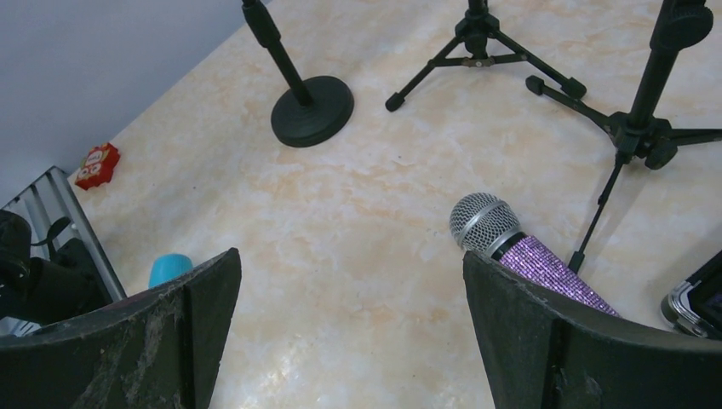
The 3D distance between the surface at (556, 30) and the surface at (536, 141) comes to 16.1cm.
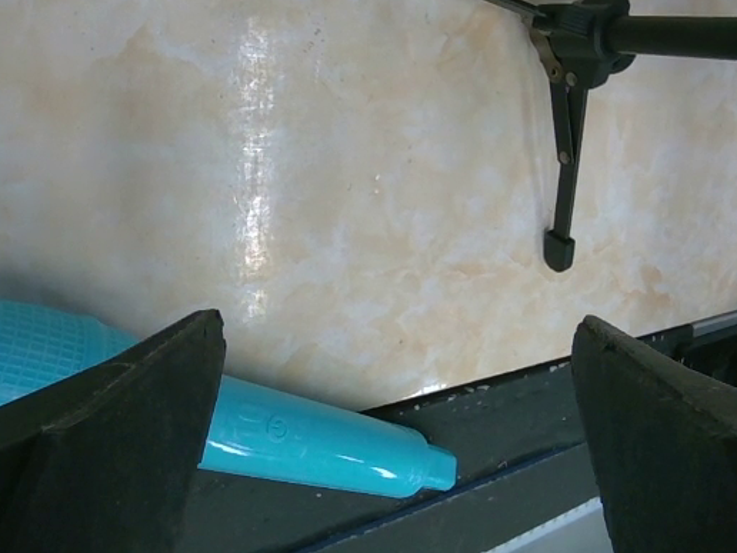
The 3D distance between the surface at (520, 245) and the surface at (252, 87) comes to 16.5cm.
